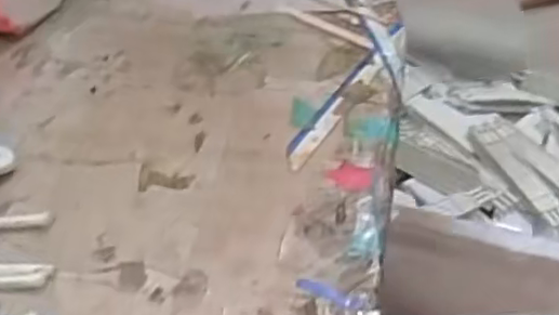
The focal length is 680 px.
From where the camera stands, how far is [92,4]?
1.893 ft

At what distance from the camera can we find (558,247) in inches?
26.33

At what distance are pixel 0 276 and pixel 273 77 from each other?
218 mm

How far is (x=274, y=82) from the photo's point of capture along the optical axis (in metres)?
0.488

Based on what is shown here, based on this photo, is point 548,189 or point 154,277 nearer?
point 154,277

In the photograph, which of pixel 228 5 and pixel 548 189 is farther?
pixel 548 189

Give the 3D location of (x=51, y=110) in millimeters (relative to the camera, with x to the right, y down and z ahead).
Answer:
(-161, -34, 488)

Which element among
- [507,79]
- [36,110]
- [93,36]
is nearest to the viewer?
[36,110]

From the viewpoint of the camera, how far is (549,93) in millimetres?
1128

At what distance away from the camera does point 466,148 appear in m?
1.005

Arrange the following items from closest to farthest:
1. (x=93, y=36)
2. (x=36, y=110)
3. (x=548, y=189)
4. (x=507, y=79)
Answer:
(x=36, y=110)
(x=93, y=36)
(x=548, y=189)
(x=507, y=79)

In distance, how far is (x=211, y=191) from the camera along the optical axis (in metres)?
0.425

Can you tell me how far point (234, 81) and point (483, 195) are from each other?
536 millimetres

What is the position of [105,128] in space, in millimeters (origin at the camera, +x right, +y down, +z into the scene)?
(-117, -20, 467)

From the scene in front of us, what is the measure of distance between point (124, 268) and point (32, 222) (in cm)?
6.7

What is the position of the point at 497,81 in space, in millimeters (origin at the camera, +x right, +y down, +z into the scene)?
(357, -124, 1102)

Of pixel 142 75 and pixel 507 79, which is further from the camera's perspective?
pixel 507 79

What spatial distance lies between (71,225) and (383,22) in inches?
10.84

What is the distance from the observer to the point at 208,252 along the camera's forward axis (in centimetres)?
39.3

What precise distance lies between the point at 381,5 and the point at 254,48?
0.114 metres

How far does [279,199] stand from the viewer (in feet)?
1.380

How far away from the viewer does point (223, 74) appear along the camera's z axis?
496mm

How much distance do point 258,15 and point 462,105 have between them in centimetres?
65.0
